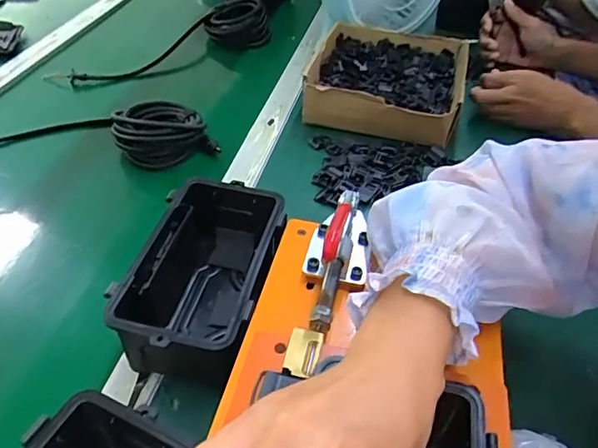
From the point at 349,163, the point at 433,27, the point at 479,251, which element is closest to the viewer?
the point at 479,251

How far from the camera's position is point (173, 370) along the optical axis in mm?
395

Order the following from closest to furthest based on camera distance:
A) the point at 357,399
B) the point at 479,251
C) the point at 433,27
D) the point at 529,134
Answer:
the point at 357,399, the point at 479,251, the point at 529,134, the point at 433,27

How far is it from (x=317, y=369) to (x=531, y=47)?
715 mm

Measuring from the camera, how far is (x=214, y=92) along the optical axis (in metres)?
0.873

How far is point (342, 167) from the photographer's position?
24.20 inches

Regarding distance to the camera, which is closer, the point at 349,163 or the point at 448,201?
the point at 448,201

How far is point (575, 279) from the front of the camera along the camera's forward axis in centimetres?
33.9

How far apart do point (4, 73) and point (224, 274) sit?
565 mm

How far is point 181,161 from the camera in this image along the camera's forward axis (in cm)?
62.2

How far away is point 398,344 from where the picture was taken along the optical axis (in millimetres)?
270

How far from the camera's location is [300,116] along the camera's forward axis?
2.267 ft

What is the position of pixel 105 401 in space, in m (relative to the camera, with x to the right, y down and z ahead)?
(-0.122, 0.112, 0.311)

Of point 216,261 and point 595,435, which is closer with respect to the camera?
point 595,435

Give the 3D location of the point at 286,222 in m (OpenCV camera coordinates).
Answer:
(-0.011, -0.001, 0.433)

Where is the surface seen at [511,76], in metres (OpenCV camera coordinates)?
(0.286, -0.199, 0.664)

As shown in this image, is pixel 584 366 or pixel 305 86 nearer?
pixel 584 366

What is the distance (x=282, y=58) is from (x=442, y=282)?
2.418 feet

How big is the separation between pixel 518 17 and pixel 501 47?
0.160 feet

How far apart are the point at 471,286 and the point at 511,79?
46.5 centimetres

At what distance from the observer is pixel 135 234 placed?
2.359 feet

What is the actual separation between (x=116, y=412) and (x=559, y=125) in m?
0.679

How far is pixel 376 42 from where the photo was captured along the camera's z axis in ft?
2.592
